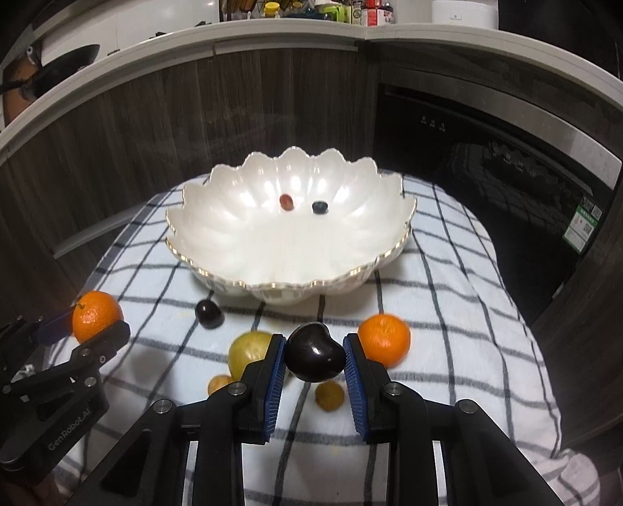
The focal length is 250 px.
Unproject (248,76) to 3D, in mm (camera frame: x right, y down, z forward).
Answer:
(-140, -402, 457)

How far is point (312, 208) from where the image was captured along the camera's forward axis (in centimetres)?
34.9

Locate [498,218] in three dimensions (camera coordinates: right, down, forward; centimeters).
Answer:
(35.6, -7.3, 38.6)

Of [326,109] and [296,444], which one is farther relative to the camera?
[326,109]

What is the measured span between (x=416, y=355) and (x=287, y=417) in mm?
119

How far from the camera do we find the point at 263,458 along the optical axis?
0.133 m

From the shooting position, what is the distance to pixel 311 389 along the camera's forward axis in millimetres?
178

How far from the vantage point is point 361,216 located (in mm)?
333

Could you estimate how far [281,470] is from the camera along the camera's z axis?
12.7 centimetres

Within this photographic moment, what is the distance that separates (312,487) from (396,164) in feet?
2.205

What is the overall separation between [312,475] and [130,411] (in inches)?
6.43

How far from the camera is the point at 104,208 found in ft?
1.548

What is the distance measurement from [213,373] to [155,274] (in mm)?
161

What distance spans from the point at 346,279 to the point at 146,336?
0.207 m

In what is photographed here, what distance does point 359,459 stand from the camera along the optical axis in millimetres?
131

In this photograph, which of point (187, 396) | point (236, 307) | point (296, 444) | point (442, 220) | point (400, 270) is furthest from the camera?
point (442, 220)

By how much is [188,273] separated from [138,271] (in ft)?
0.268

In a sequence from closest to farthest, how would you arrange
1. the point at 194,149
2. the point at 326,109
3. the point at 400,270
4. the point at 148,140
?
1. the point at 400,270
2. the point at 148,140
3. the point at 194,149
4. the point at 326,109

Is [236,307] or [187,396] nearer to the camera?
[187,396]

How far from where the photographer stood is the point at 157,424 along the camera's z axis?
48mm

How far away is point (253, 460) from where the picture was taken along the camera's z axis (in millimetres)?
132

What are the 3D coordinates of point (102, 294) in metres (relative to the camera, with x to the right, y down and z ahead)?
(-0.149, 0.026, 0.132)

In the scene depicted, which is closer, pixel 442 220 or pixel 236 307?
pixel 236 307
